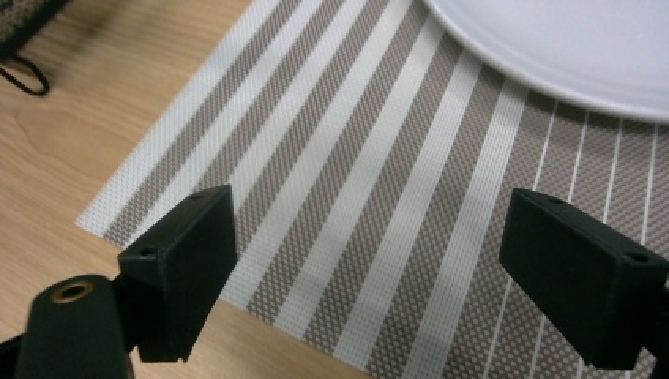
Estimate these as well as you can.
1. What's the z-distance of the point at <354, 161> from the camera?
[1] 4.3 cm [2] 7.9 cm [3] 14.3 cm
3
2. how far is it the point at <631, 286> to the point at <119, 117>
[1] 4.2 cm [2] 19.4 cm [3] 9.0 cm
2
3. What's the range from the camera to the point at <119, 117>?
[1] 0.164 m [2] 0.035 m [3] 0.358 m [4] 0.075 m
1
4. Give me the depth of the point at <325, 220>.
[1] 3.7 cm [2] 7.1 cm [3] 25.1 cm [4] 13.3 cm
4
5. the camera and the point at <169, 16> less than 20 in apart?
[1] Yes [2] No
1
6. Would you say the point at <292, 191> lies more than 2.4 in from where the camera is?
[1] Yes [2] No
1
